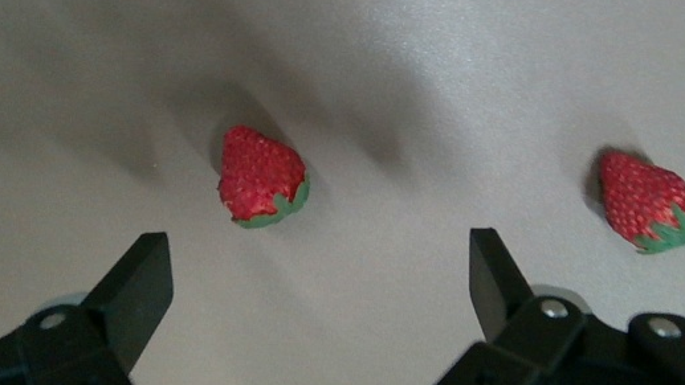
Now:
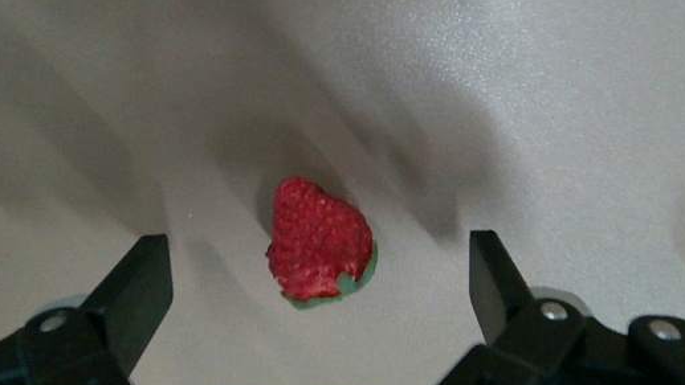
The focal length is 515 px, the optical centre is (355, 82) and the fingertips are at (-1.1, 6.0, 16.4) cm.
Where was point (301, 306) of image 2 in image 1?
[245, 223]
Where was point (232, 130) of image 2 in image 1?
[187, 87]
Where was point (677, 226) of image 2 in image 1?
[563, 153]
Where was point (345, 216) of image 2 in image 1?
[279, 150]
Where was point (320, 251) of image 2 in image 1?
[258, 177]
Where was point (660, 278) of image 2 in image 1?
[554, 198]
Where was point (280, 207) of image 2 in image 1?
[227, 147]
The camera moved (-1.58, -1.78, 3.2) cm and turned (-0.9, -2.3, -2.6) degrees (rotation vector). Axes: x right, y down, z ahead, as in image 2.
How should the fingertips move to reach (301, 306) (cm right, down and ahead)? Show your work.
Same point in image 1: (245, 223)
Lens distortion: small
Without the rotation = (245, 223) rotated by (0.9, 2.3, 2.6) degrees = (261, 209)
Shift in y = 209 − 306 = -97 px
Pixels from centre = 209 − 82 = 127 px
Depth = (focal length × move down − pixels from centre × move ahead) / shift = (515 × (-1.78) − 127 × 3.2) / (-97) = (-916.7 − 406.4) / (-97) = -1323.1 / (-97) = 13.6 cm
Right of the camera = (x − centre x) × depth / focal length = (301 − 355) × 13.6 / 515 = -1.4 cm
Down from the camera = (y − centre y) × depth / focal length = (306 − 82) × 13.6 / 515 = 5.9 cm
From the fingertips = (right, down, depth) − fingertips = (-1.4, 5.9, 13.6) − (-1.1, 6.0, 16.4) = (-0.3, -0.1, -2.8) cm
Between the fingers? maybe
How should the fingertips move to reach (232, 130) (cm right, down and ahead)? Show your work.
Same point in image 1: (187, 87)
Lens distortion: small
Without the rotation = (187, 87) rotated by (0.9, 2.3, 2.6) degrees = (210, 72)
Shift in y = 72 − 130 = -58 px
Pixels from centre = 72 − 82 = -10 px
Depth = (focal length × move down − pixels from centre × move ahead) / shift = (515 × (-1.78) − (-10) × 3.2) / (-58) = (-916.7 − (-32)) / (-58) = -884.7 / (-58) = 15.3 cm
Right of the camera = (x − centre x) × depth / focal length = (232 − 355) × 15.3 / 515 = -3.7 cm
Down from the camera = (y − centre y) × depth / focal length = (130 − 82) × 15.3 / 515 = 1.4 cm
From the fingertips = (right, down, depth) − fingertips = (-3.7, 1.4, 15.3) − (-1.1, 6.0, 16.4) = (-2.6, -4.6, -1.1) cm
Between the fingers? no
